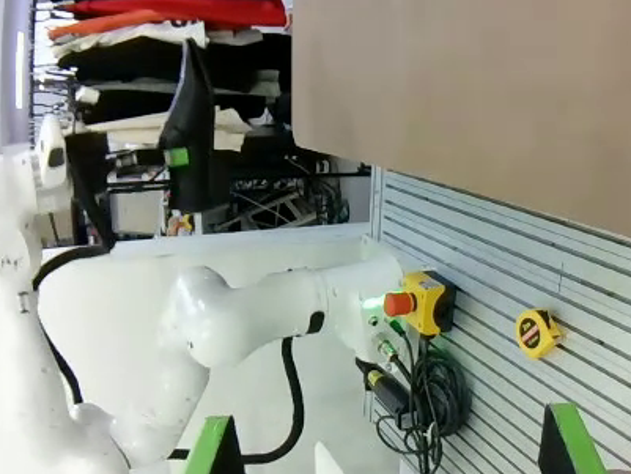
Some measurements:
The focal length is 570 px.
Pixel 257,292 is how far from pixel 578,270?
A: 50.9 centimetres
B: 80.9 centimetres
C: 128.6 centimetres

A

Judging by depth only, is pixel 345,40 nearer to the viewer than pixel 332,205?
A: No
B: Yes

B

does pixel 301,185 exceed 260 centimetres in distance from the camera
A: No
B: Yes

B

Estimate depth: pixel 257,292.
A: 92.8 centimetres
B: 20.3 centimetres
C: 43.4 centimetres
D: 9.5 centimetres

A

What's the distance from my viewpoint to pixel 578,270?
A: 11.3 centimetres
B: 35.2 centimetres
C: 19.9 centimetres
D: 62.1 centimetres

D

